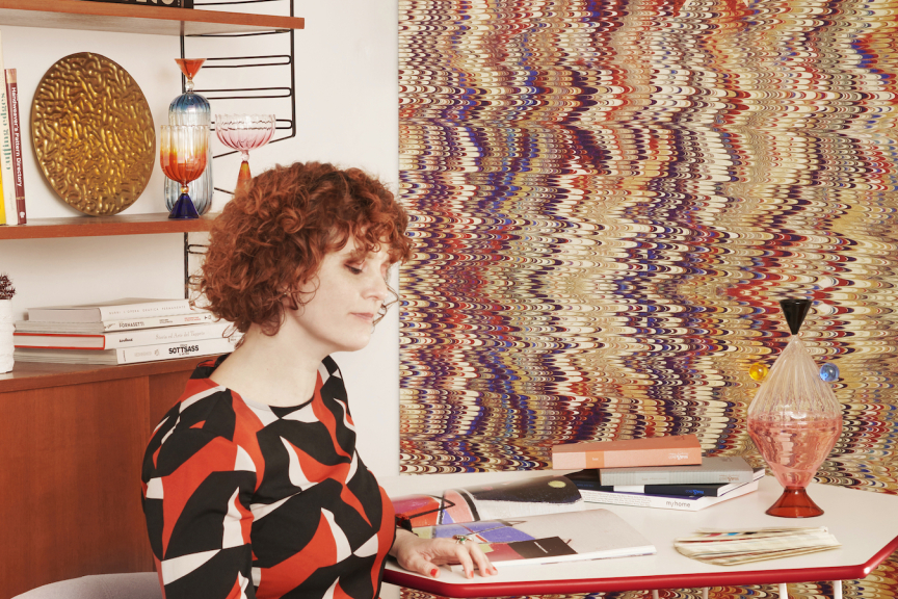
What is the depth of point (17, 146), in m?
2.805
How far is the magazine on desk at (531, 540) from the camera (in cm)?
241.0
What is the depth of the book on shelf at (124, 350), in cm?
294.7
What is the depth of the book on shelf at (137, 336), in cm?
290.0
